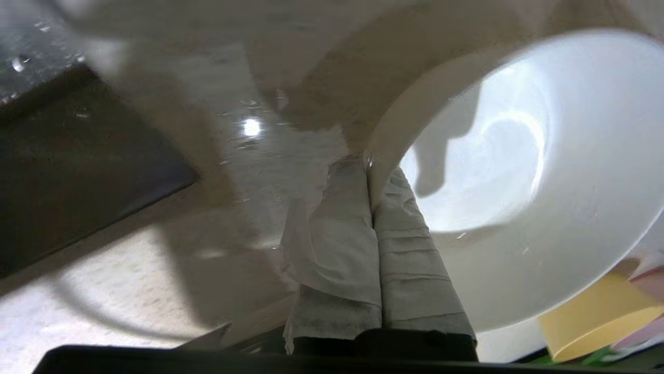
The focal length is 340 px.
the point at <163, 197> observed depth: 146 mm
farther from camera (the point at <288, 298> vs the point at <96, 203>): The point at <288, 298>
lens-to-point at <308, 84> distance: 130 mm
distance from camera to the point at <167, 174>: 141 mm
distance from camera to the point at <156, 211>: 150 mm
